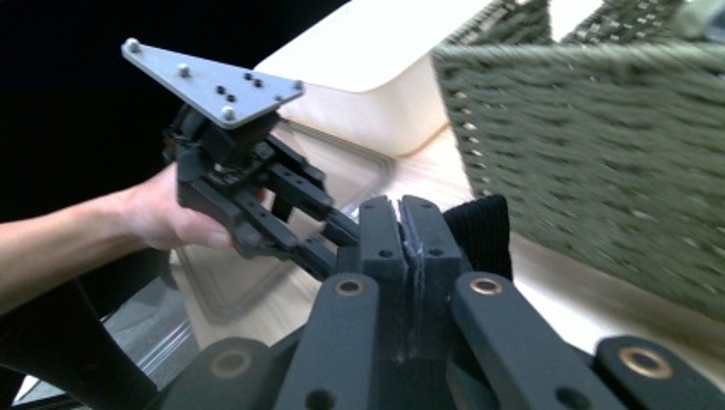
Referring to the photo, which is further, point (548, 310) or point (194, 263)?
point (194, 263)

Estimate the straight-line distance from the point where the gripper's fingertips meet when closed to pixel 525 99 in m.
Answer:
0.090

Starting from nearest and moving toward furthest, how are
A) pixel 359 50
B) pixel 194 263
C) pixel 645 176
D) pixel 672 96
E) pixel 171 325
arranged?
pixel 672 96 → pixel 645 176 → pixel 194 263 → pixel 359 50 → pixel 171 325

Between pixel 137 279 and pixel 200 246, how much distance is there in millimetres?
1430

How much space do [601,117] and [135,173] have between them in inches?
52.54

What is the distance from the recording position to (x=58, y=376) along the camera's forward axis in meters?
0.427

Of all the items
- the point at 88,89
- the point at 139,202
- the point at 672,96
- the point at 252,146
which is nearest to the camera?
the point at 672,96

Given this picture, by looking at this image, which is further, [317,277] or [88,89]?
[88,89]

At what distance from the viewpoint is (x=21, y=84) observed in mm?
961

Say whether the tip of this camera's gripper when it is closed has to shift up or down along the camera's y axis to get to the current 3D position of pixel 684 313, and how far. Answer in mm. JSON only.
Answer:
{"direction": "down", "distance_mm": 39}

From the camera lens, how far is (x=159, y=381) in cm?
123.4

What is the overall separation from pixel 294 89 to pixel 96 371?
450mm

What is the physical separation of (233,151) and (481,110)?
0.460 feet

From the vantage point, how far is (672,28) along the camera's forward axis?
0.965 feet

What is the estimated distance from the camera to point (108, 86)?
107.3cm

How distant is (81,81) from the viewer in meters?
1.031

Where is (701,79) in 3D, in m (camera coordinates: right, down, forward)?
(0.096, -0.035, 0.104)

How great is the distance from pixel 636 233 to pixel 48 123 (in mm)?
1328

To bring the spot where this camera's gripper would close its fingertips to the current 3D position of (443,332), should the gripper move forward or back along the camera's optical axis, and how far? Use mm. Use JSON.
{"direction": "back", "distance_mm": 28}

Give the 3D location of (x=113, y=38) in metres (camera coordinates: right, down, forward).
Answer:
(-0.702, -0.474, 1.044)

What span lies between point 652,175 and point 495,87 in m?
0.069

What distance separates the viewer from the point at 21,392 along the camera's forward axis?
1.409m

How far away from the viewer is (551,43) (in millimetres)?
221

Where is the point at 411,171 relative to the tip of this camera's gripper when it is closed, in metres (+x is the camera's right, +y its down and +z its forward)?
(0.034, -0.037, 0.205)

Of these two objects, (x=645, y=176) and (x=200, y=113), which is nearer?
(x=645, y=176)

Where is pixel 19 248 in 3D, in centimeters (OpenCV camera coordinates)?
(-26.3, 3.4, 28.3)

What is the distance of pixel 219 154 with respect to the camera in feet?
0.725
